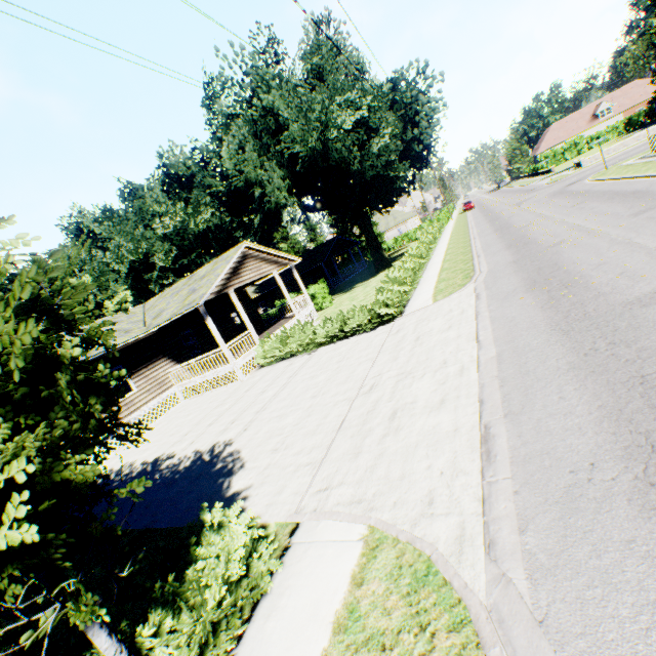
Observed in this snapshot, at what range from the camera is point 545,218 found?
64.4 ft

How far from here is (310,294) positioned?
27797 millimetres

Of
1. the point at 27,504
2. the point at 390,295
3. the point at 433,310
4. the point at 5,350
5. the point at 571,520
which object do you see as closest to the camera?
the point at 27,504

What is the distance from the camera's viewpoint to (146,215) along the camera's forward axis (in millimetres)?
47906

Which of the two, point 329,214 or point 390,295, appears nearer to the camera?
point 390,295

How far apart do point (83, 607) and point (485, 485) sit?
4517 mm

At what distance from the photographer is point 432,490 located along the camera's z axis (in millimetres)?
4770

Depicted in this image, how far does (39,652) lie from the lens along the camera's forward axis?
12.2 ft

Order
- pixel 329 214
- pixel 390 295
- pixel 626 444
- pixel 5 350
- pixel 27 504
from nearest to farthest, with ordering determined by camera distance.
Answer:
pixel 27 504, pixel 5 350, pixel 626 444, pixel 390 295, pixel 329 214

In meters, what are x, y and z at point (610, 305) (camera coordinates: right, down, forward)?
(6.21, -0.48, 7.21)

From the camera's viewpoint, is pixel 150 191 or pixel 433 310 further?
pixel 150 191

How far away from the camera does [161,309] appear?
19.4 m

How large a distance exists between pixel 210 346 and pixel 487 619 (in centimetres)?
2137

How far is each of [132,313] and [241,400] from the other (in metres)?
13.2

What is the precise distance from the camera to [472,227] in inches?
1328

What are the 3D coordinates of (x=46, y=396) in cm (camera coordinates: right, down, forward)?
(-259, 63, 302)

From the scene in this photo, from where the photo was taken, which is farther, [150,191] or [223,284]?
[150,191]

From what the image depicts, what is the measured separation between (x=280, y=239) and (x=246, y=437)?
185 feet

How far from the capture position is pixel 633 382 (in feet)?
16.1

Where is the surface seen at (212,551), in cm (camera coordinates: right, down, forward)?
(-156, 303, 444)

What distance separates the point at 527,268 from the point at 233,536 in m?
12.9

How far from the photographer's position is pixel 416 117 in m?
26.5

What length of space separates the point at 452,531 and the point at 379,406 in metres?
3.81
